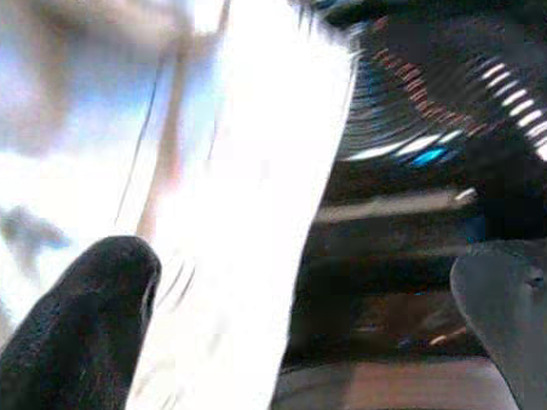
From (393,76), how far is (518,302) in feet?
1.866

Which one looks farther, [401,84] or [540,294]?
[401,84]

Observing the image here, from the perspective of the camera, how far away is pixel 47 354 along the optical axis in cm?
6.1

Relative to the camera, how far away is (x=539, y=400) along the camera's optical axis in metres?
0.078

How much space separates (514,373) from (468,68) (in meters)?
0.567

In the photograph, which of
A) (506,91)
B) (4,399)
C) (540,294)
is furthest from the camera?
(506,91)

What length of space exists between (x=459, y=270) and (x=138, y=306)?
0.065 meters

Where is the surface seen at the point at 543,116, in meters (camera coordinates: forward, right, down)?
(0.548, 0.297, -0.097)

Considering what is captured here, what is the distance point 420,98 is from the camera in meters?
0.591

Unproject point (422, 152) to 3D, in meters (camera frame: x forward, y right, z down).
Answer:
(0.576, 0.172, -0.060)

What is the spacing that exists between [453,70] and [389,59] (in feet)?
0.260

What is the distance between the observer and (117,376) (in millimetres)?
75

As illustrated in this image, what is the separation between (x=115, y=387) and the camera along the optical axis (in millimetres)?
74

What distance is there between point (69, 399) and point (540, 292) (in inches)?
2.75

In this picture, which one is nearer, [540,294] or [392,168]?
[540,294]

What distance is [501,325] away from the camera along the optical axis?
87 millimetres

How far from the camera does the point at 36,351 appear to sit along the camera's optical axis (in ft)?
0.202

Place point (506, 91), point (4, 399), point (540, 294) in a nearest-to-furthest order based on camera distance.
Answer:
point (4, 399) < point (540, 294) < point (506, 91)

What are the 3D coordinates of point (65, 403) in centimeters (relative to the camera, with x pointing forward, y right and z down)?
(6.0, -2.6, 2.5)

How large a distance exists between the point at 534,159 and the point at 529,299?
52.3cm

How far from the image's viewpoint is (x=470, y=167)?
1.838 ft

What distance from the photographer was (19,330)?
69 millimetres

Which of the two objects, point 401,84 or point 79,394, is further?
point 401,84
